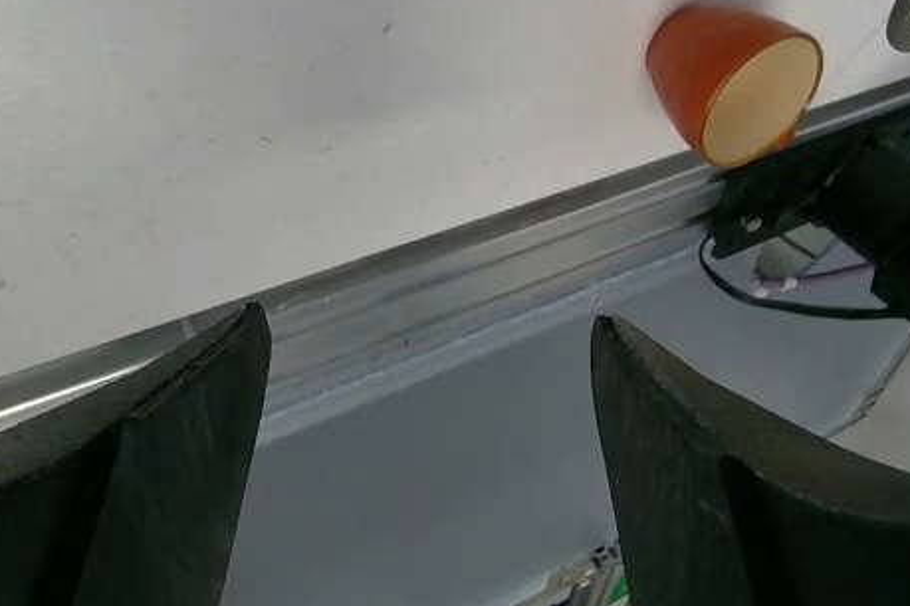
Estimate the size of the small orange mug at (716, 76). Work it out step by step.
Physical span ≈ 7.3 cm
Edges: (649, 43), (798, 118)
Apparent span = √((798 - 649)² + (118 - 43)²) = 167 px
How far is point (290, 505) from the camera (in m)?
0.45
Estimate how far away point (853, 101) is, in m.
0.48
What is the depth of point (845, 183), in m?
0.47
